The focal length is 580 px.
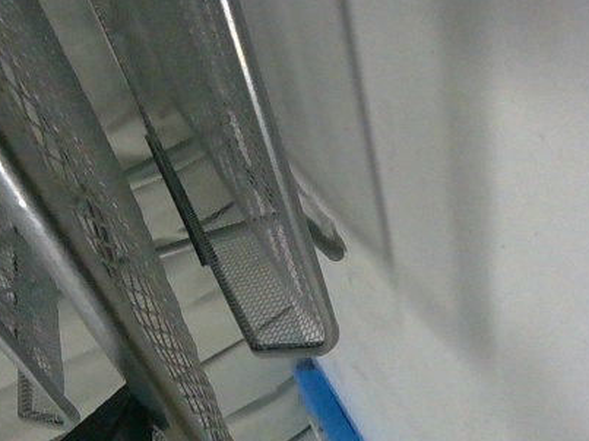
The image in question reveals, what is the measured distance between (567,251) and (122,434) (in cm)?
10.7

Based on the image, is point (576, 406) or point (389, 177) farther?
point (389, 177)

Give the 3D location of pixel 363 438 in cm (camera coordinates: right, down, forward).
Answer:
(7.0, 22.3, 58.1)

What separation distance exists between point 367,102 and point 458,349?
4.16 inches

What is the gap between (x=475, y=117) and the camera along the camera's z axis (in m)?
0.150

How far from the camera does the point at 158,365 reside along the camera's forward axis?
9.1 centimetres

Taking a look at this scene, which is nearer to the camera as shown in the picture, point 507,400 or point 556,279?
point 556,279

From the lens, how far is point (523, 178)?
0.140 metres

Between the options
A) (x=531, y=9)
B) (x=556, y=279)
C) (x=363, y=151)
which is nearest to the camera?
(x=531, y=9)

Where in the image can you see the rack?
(241,186)

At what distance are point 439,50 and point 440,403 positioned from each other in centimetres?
19.4

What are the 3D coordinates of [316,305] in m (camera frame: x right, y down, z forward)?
(0.009, 0.032, 0.219)

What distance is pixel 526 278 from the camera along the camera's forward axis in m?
0.158

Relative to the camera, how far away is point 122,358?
8.9 cm

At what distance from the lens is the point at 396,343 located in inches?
12.24

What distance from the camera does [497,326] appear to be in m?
0.190

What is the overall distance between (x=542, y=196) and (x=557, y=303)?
3.2cm

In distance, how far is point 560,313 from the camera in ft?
0.491
